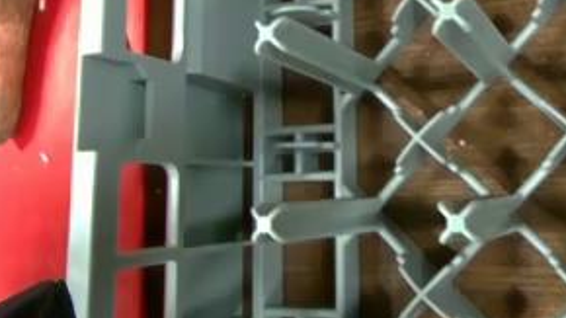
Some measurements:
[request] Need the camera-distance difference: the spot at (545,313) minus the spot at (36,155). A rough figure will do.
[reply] approximately -12 cm
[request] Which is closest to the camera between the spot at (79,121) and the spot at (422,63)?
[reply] the spot at (79,121)
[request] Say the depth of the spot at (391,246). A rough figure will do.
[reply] approximately 25 cm
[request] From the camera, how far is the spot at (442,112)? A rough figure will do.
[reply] approximately 22 cm
